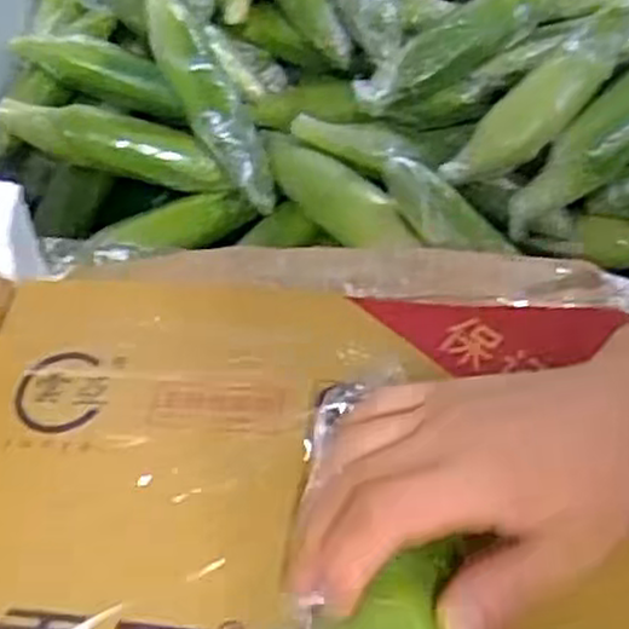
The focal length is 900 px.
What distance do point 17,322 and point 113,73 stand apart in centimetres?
51.9

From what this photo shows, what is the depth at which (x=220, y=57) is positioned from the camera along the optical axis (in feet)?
2.898

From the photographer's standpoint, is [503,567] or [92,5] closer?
[503,567]

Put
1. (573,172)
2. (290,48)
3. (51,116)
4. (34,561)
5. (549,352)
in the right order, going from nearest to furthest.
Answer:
1. (34,561)
2. (549,352)
3. (573,172)
4. (51,116)
5. (290,48)

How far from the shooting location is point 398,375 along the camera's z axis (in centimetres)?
41.2

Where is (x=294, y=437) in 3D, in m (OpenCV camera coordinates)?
(-0.009, 0.052, 0.394)

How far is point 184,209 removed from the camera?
85.2 centimetres

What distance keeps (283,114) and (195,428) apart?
556 mm

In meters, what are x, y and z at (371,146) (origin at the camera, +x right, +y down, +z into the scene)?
(0.050, -0.146, 0.773)

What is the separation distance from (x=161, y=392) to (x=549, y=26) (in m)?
0.575

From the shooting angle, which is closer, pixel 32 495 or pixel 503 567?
pixel 503 567

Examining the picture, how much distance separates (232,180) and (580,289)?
44.4 centimetres

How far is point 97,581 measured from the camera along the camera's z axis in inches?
14.16

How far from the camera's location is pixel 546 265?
1.542 feet

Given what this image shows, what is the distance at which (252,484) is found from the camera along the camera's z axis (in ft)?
1.248

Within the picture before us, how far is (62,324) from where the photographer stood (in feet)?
1.432

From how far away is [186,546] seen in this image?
0.365m

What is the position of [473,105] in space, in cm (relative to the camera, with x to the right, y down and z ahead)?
(14.4, -19.0, 80.4)

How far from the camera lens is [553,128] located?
73.9cm

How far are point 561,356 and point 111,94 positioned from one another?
2.093 ft

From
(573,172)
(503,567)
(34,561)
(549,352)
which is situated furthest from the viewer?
(573,172)

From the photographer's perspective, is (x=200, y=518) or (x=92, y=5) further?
(x=92, y=5)

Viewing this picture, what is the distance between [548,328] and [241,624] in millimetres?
189
